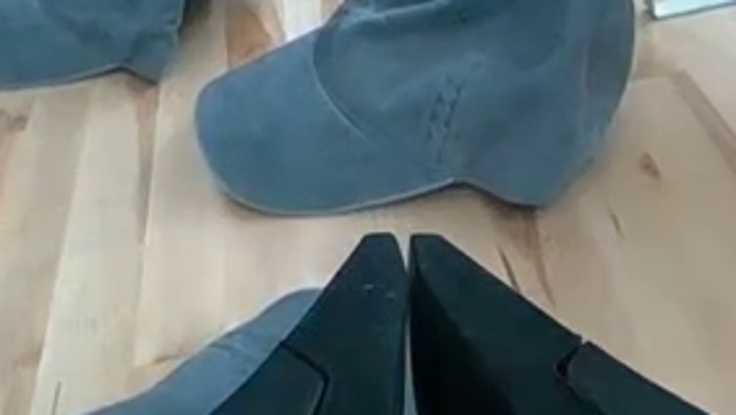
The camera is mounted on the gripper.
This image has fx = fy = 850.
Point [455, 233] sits 41.7 cm from the camera.
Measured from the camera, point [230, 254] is 43.3 cm away.
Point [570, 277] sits 38.7 cm from the camera.
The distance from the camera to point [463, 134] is 40.5 cm.
